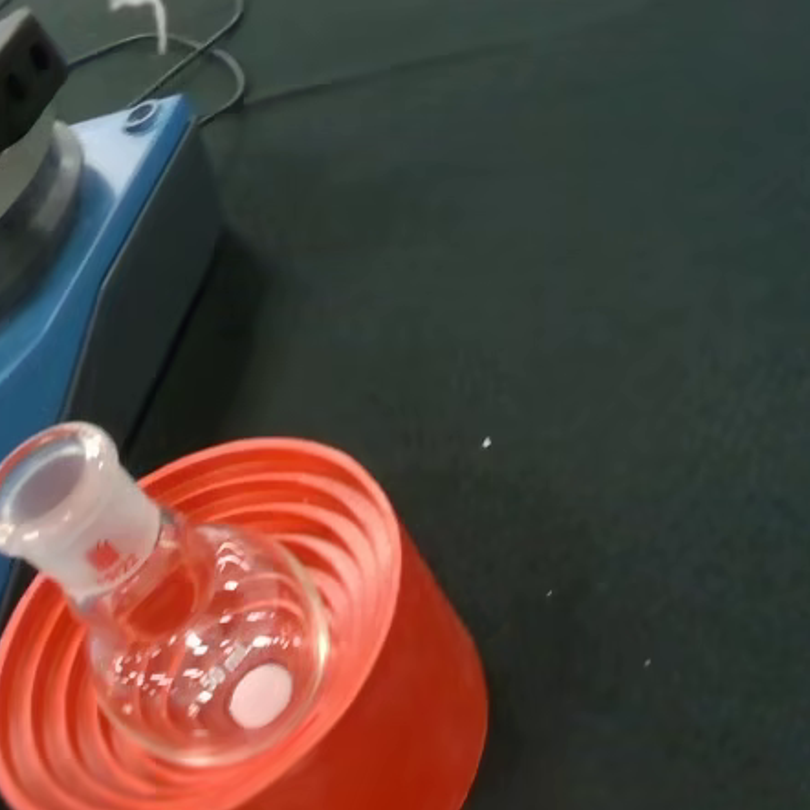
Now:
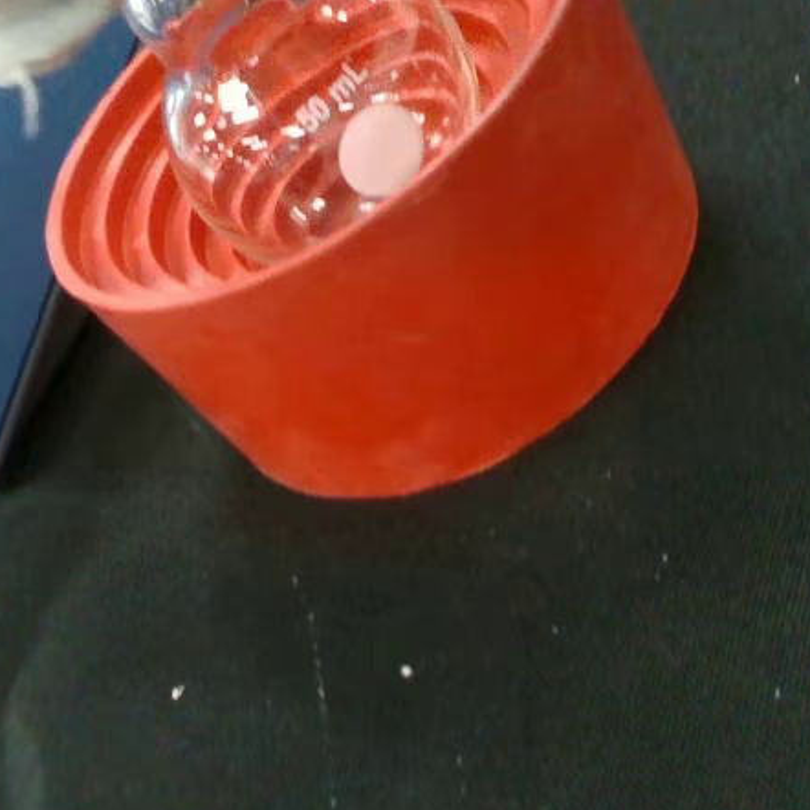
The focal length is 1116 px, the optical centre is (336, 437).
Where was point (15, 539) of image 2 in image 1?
out of view
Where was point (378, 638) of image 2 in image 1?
out of view
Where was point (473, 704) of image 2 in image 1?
out of view
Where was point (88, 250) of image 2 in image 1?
[20, 752]
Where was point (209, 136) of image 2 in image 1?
[128, 679]
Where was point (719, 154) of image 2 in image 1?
[499, 649]
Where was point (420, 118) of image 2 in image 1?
[290, 672]
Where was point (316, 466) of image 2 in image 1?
out of view
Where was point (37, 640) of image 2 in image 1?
out of view
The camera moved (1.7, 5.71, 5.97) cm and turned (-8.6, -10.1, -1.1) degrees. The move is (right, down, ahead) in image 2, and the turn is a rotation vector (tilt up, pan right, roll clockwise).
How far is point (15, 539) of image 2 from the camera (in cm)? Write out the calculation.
Same point in image 1: out of view, so can't triangulate
Depth by eye ≈ 22.3 cm
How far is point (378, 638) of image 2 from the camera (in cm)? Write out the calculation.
Same point in image 1: out of view, so can't triangulate
Depth by eye ≈ 16.3 cm
